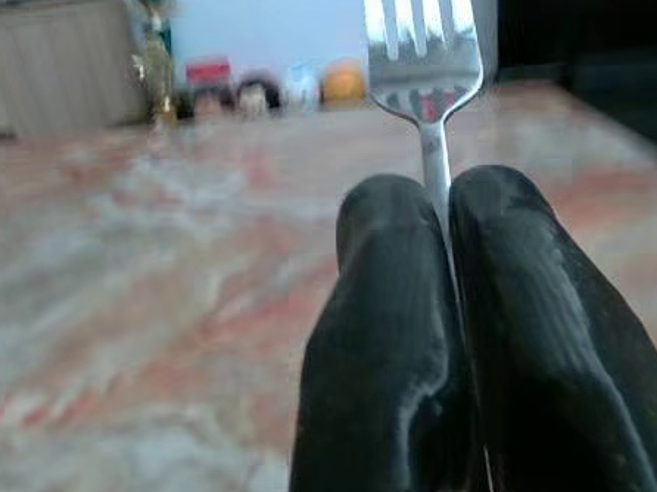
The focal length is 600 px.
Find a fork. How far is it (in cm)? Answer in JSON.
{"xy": [427, 75], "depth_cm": 12.3}
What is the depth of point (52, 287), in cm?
41.2
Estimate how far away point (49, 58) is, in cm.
103.1
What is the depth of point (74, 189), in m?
0.61
